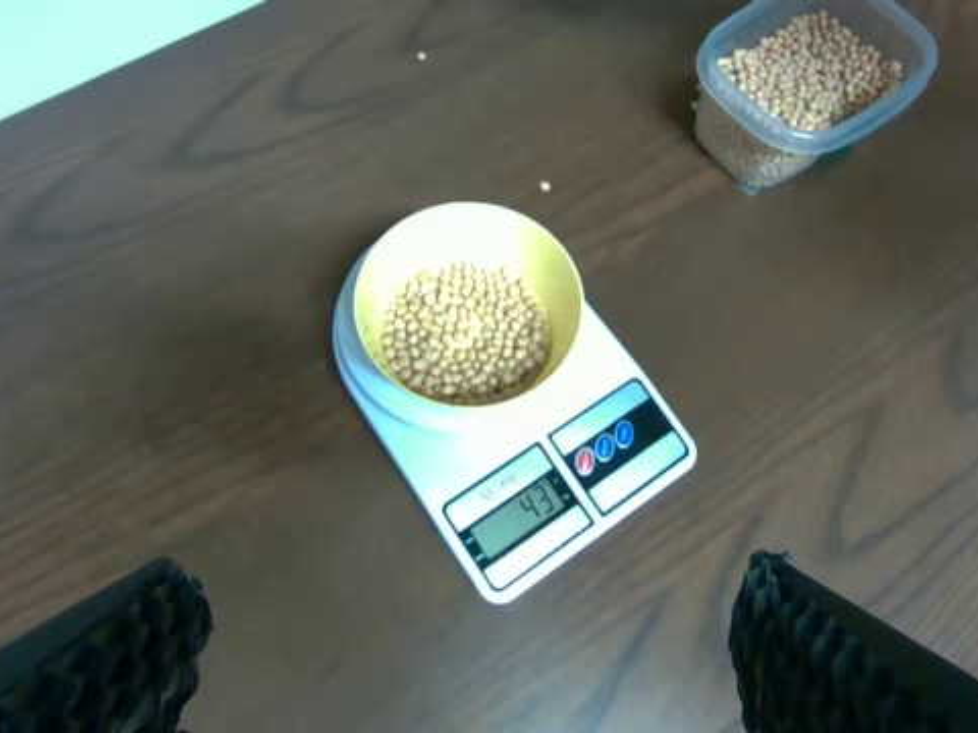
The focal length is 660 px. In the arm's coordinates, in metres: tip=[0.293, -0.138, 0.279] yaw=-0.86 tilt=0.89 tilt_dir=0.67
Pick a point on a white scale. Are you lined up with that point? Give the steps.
White scale: at (532, 485)
Going straight down, the gripper lands at: (449, 652)
Error right in the image: about 0.045 m
Error up in the image: about 0.087 m
Image right, in the arm's axes = (cos(yaw), sin(yaw)) = (cos(-0.86), sin(-0.86)) = (0.652, -0.758)
Image up, in the arm's axes = (-sin(yaw), cos(yaw)) = (0.758, 0.652)
Move = error right * image right + error up * image up = 0.045 * (0.652, -0.758) + 0.087 * (0.758, 0.652) = (0.095, 0.023) m
Target = tip + move = (0.293, -0.138) + (0.095, 0.023) = (0.388, -0.115) m
Length of the move = sqrt(0.095^2 + 0.023^2) = 0.098 m
Lined up (within 0.02 m)? 0.098 >= 0.02, so no
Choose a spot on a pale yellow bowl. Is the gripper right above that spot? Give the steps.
Pale yellow bowl: at (481, 235)
Going straight down, the gripper lands at: (449, 652)
Error right in the image: about 0.012 m
Error up in the image: about 0.219 m
Image right, in the arm's axes = (cos(yaw), sin(yaw)) = (cos(-0.86), sin(-0.86)) = (0.652, -0.758)
Image up, in the arm's axes = (-sin(yaw), cos(yaw)) = (0.758, 0.652)
Move = error right * image right + error up * image up = 0.012 * (0.652, -0.758) + 0.219 * (0.758, 0.652) = (0.174, 0.134) m
Target = tip + move = (0.293, -0.138) + (0.174, 0.134) = (0.467, -0.004) m
Length of the move = sqrt(0.174^2 + 0.134^2) = 0.220 m
Lined up (within 0.02 m)? 0.220 >= 0.02, so no
